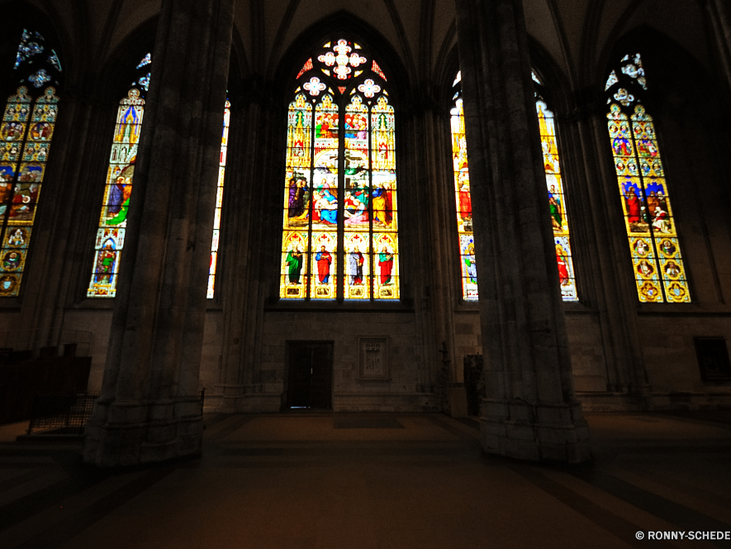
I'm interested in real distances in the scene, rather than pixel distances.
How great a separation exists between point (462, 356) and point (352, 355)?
335 centimetres

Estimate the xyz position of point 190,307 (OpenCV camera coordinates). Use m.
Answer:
(-2.58, 0.50, 5.38)

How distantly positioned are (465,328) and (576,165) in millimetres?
7067

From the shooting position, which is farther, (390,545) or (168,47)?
(168,47)

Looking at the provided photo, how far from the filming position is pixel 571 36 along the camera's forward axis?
44.8 feet

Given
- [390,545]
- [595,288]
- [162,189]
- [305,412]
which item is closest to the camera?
[390,545]

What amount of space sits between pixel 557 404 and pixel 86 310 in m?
12.4

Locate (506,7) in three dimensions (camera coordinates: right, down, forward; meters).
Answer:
(2.44, -4.63, 6.61)

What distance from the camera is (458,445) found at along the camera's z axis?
6.02 metres

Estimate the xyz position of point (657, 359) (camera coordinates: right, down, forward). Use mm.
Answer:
(9109, 2653, 12066)

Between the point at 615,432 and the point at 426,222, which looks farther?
the point at 426,222

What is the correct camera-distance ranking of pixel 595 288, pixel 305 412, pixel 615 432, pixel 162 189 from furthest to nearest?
pixel 595 288 > pixel 305 412 > pixel 615 432 > pixel 162 189

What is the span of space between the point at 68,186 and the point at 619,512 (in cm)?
1486

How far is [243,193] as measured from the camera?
11.4 m

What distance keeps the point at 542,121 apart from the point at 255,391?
13736 mm

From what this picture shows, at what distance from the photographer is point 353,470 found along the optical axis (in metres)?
4.50

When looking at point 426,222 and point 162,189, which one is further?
point 426,222

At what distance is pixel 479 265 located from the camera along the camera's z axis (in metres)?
6.15

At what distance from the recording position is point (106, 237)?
1176 centimetres

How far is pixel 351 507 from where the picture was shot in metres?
3.28

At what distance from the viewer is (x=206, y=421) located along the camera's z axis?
844cm

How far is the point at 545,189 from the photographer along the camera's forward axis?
5.91 meters

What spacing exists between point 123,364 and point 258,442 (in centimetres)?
251
